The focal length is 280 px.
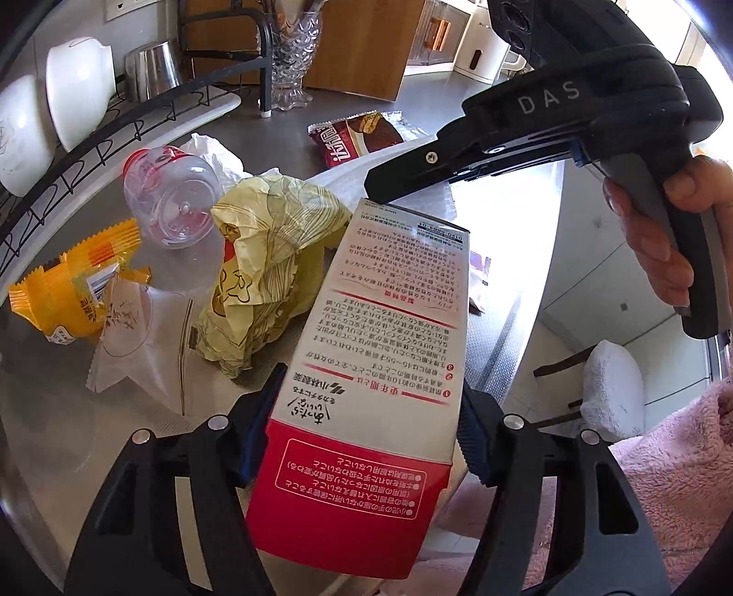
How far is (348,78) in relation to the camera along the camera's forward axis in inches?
11.93

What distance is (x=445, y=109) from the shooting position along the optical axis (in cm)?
36.1

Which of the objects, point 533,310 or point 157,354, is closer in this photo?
point 157,354

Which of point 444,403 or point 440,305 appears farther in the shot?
point 440,305

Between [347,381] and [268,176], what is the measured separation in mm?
103

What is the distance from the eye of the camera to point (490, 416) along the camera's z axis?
0.08 metres

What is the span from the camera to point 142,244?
158 millimetres

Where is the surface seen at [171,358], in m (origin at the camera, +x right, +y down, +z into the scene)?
(-0.090, 0.029, 0.105)

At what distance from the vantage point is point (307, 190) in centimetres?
13.0

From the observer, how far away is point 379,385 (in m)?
0.09

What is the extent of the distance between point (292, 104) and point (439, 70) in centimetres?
47.7

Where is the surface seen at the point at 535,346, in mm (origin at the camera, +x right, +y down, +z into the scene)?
(790, 237, 1139)

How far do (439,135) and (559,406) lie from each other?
4.526ft

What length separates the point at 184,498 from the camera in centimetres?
9.3

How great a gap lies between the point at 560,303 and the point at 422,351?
1303 millimetres

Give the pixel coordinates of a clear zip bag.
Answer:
(142, 339)

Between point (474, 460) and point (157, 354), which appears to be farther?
point (157, 354)

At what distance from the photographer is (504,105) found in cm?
6.7
